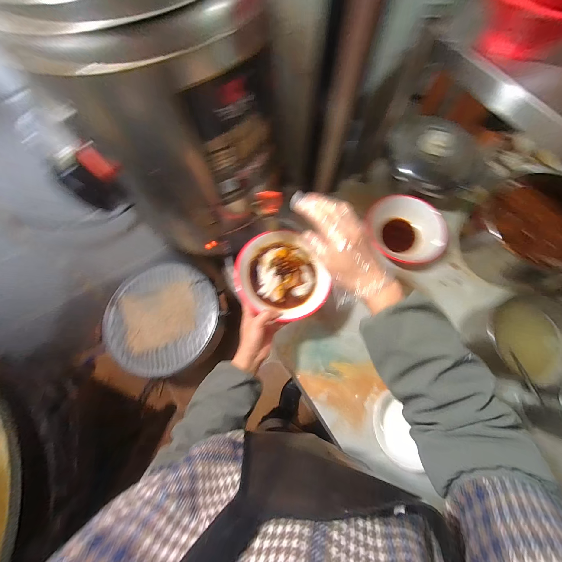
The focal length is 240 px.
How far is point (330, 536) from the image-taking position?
20.6 centimetres

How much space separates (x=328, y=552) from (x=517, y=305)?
71.8 centimetres

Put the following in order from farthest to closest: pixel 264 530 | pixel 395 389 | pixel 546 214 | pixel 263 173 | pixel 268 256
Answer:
pixel 546 214
pixel 268 256
pixel 263 173
pixel 395 389
pixel 264 530

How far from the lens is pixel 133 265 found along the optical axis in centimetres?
114.0

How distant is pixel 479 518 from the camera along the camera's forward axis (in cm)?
21.7

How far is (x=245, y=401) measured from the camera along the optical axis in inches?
16.72

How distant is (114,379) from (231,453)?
61.15 inches

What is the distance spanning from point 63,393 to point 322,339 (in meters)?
0.838

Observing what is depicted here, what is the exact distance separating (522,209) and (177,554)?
903 millimetres

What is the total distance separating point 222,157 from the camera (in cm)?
35.0

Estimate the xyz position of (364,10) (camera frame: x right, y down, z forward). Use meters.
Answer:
(0.123, -0.395, 0.355)

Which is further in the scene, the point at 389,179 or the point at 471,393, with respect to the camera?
the point at 389,179

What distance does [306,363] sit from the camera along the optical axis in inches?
24.16

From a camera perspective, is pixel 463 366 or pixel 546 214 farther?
pixel 546 214

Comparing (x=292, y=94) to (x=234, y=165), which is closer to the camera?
(x=234, y=165)

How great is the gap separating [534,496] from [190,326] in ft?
3.209

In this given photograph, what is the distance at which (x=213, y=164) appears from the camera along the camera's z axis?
1.168 ft

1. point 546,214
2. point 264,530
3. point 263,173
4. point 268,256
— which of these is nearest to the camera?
point 264,530

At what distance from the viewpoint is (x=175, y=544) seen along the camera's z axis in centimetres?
19.5

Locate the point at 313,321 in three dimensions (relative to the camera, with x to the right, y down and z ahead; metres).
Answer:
(0.086, 0.106, 0.642)

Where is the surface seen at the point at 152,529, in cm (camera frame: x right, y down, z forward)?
(-10.4, 20.1, 19.6)

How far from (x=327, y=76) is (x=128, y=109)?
0.339 metres

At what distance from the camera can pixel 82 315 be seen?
106.7 cm
